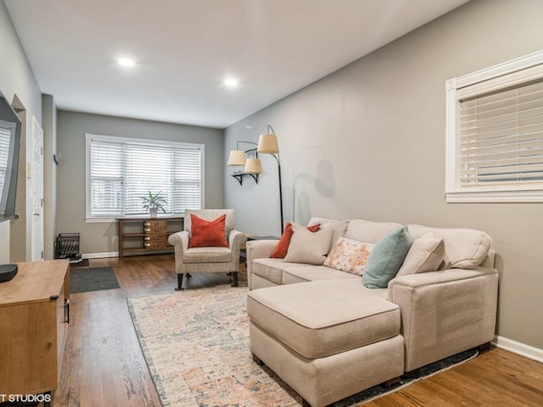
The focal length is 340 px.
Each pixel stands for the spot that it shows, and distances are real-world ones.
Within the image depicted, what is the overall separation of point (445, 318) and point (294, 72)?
120 inches

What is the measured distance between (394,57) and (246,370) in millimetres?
2926

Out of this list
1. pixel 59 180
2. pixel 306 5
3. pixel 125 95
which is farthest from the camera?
pixel 59 180

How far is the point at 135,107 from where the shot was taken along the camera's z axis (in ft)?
18.4

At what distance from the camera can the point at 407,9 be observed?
2.63 metres

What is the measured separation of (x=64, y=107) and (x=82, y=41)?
2956mm

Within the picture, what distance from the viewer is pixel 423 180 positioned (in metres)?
2.91

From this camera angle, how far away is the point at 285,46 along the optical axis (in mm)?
3307

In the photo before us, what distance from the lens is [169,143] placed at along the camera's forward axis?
6.79 metres

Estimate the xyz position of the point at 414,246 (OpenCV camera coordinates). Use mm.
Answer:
(955, 284, 2251)

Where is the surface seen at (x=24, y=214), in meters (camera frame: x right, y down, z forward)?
(-2.41, 0.11, 3.36)

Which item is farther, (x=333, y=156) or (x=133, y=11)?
(x=333, y=156)

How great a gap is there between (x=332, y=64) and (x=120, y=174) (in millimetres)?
4503

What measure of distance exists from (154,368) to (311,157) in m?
3.02

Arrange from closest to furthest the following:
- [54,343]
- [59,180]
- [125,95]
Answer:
1. [54,343]
2. [125,95]
3. [59,180]

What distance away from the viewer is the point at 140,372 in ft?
6.85

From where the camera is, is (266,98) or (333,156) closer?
(333,156)

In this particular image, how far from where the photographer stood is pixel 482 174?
2.57 m

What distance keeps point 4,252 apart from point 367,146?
3281 millimetres

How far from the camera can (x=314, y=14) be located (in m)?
2.74

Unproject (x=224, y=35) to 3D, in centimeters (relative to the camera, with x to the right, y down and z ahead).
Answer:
(-43, -154, 311)

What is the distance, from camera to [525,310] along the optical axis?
2250 mm
